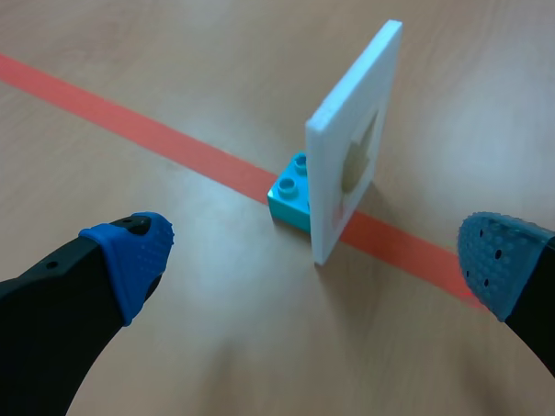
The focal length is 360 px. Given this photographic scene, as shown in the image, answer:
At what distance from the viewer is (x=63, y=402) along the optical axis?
0.246ft

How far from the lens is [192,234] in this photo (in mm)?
179

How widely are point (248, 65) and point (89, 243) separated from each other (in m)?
0.178

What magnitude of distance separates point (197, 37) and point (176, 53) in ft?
0.064

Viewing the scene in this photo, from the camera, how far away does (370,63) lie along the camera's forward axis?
111 mm

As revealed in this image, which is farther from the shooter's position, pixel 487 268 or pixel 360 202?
pixel 360 202

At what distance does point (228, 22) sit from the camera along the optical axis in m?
0.249

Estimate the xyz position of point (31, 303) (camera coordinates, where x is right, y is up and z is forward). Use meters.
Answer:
(-0.044, -0.017, 0.065)

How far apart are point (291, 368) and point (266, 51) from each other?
18.9 centimetres

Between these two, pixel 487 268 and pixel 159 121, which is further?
pixel 159 121

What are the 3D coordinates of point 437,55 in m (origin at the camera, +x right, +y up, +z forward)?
(0.102, 0.097, 0.226)

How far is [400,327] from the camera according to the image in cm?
15.3

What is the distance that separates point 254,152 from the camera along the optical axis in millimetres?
199

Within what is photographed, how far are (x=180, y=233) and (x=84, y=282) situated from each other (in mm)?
102

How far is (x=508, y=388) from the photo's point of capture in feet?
0.460

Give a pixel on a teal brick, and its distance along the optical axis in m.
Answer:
[292, 191], 0.165 m

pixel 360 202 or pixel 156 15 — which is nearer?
pixel 360 202

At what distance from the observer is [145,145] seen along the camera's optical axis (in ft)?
0.673

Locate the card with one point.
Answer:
[353, 160]
